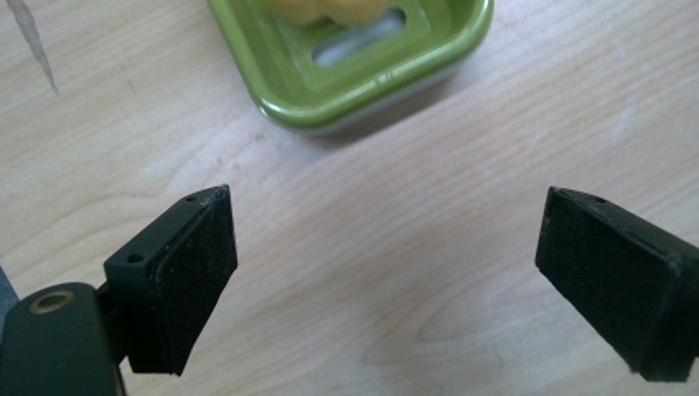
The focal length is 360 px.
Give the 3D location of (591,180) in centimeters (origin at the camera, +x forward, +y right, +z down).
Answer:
(15.7, 10.7, -0.8)

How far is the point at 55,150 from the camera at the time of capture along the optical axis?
0.568ft

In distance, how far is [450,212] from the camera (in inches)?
6.37

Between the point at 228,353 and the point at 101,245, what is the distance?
83mm

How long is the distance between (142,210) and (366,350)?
12.7cm

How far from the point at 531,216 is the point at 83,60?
22.1cm

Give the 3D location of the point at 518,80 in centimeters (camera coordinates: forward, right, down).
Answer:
(15.5, 7.4, -5.2)

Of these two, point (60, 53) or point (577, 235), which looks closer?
point (577, 235)

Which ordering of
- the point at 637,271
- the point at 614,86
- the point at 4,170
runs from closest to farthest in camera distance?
1. the point at 637,271
2. the point at 614,86
3. the point at 4,170

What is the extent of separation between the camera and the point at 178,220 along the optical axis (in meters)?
0.078

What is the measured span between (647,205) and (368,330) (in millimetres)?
137

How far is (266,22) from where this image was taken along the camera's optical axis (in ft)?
0.493

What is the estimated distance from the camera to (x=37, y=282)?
180 mm

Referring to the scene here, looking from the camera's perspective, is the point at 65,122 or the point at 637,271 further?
the point at 65,122

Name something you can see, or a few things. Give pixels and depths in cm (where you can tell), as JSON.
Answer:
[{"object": "dish", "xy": [330, 106], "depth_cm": 12.8}, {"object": "soap", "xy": [325, 7]}]

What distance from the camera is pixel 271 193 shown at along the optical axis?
167 mm

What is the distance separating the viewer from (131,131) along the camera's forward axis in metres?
0.170

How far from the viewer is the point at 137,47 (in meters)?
0.166
